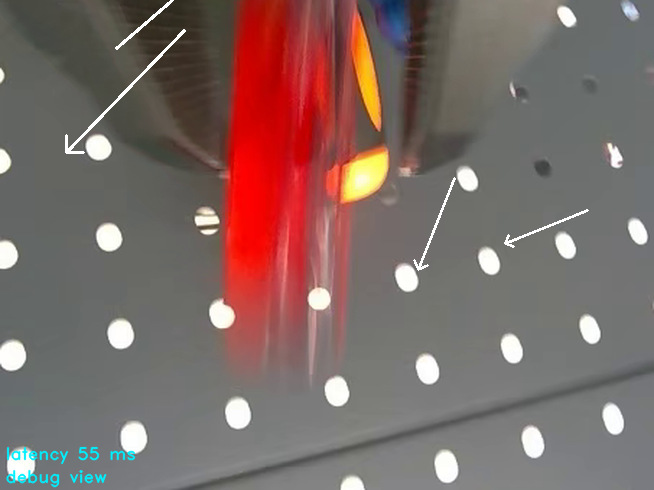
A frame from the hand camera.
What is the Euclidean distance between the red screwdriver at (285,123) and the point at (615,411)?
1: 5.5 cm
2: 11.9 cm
2
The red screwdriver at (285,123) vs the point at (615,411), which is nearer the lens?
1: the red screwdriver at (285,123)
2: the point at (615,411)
1
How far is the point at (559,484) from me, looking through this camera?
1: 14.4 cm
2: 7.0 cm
1
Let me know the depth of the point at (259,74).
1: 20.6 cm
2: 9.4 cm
2
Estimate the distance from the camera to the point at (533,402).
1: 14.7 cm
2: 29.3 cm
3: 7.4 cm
1
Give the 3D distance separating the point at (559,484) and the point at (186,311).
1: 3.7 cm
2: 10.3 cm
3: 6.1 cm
2
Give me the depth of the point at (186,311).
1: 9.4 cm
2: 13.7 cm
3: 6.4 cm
2
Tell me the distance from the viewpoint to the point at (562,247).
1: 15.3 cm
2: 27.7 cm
1
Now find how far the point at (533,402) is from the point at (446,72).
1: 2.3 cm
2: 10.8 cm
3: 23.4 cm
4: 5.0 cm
2
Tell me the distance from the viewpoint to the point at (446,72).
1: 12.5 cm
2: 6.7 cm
2
